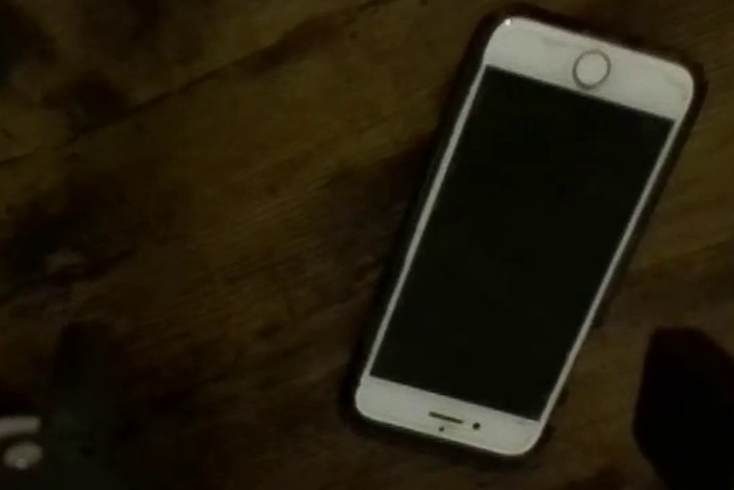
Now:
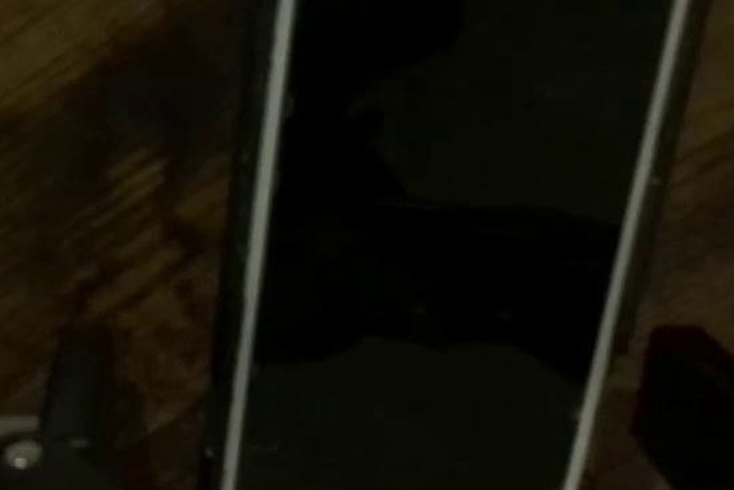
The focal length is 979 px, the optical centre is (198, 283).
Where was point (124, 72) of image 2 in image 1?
[416, 157]
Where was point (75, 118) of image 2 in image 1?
[383, 176]
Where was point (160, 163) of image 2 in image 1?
[423, 207]
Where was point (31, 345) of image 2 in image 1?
[328, 292]
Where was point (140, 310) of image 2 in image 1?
[392, 283]
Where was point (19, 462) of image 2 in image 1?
on the gripper
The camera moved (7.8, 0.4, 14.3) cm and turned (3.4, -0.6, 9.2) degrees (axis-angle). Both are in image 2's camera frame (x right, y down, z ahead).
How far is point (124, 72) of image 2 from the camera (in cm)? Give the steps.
Match in image 1: (416, 157)
Lens distortion: small
Without the rotation = (416, 157) rotated by (-3.4, 0.6, -9.2) degrees = (407, 181)
Disparity in x = 407 − 124 = 283 px
Pixels from centre = 407 − 198 = 209 px
Depth = (focal length × move right − pixels from centre × move ahead) / disparity = (979 × 7.8 − 209 × 14.3) / 283 = (7636.2 − 2988.7) / 283 = 4647.5 / 283 = 16.4 cm
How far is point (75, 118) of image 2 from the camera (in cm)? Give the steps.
Match in image 1: (383, 176)
Lens distortion: small
Without the rotation = (383, 176) rotated by (-3.4, 0.6, -9.2) degrees = (378, 205)
Disparity in x = 378 − 75 = 303 px
Pixels from centre = 378 − 198 = 180 px
Depth = (focal length × move right − pixels from centre × move ahead) / disparity = (979 × 7.8 − 180 × 14.3) / 303 = (7636.2 − 2574) / 303 = 5062.2 / 303 = 16.7 cm
